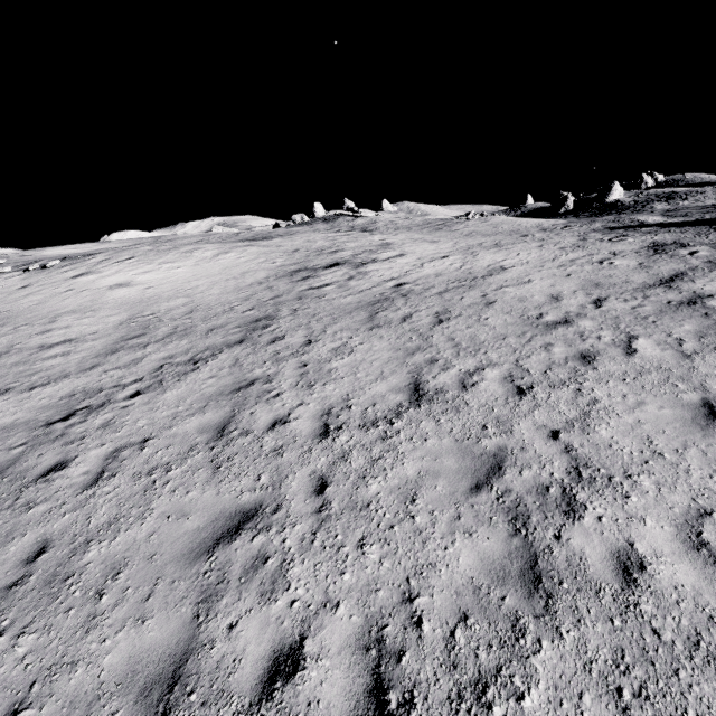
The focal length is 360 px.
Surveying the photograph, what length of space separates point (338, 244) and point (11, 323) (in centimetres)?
1730

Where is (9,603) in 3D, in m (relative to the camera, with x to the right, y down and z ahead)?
(-4.43, 3.12, 4.55)

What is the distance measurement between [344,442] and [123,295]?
529 inches

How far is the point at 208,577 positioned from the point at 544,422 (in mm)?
5931

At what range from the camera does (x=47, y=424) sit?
8008 millimetres

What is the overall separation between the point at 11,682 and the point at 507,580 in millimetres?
5515

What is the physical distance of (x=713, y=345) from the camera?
836 cm

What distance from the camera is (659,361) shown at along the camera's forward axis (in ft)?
26.1

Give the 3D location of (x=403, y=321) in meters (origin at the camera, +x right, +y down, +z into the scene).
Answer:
(1.44, -1.15, 11.34)

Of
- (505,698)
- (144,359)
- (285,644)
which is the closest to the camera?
(505,698)

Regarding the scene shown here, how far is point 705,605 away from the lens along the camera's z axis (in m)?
3.83

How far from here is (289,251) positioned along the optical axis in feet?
70.5

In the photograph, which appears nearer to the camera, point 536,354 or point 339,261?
point 536,354

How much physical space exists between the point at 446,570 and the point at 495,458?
2147mm

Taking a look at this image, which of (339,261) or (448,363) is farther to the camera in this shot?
(339,261)

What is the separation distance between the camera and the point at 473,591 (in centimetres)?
417

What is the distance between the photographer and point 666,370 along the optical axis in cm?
764

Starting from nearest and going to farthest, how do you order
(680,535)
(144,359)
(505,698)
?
(505,698)
(680,535)
(144,359)

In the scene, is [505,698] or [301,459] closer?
[505,698]

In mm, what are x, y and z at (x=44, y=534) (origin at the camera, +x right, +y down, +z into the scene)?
(-4763, 2674, 5434)

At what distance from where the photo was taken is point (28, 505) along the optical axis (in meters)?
5.98

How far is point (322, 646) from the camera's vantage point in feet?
12.5

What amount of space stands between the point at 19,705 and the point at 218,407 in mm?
4978
